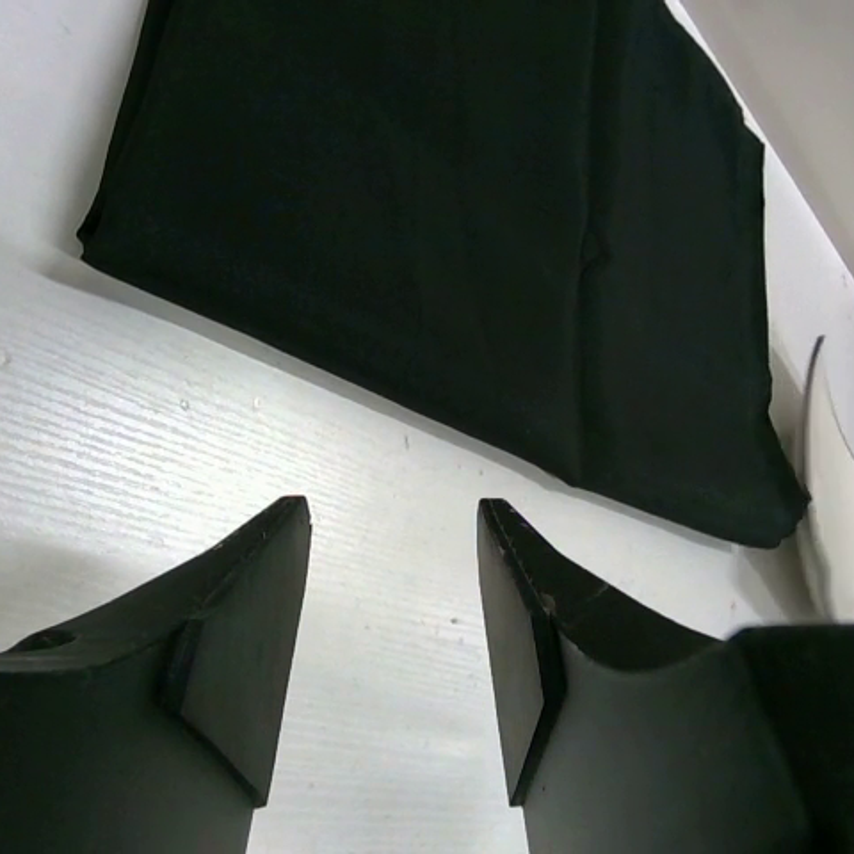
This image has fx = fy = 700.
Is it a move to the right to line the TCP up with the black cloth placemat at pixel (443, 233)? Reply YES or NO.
YES
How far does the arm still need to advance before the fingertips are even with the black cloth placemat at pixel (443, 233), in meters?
0.153
